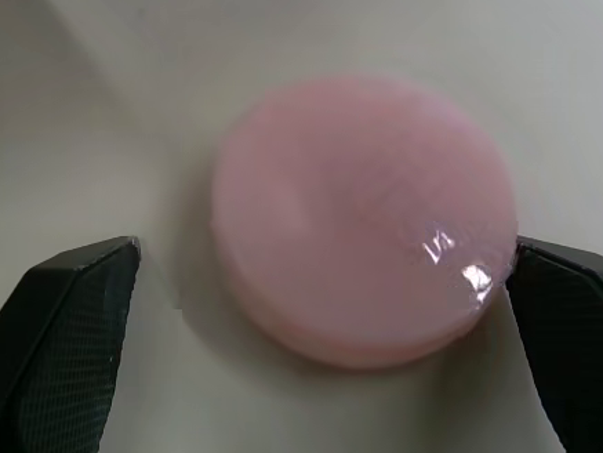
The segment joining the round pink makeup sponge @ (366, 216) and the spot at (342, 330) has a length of 0.02m.
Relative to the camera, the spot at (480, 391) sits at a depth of 0.09m.
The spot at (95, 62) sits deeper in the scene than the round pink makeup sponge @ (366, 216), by 0.03m.
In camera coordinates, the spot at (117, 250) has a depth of 0.09m.
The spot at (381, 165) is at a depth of 0.09m.
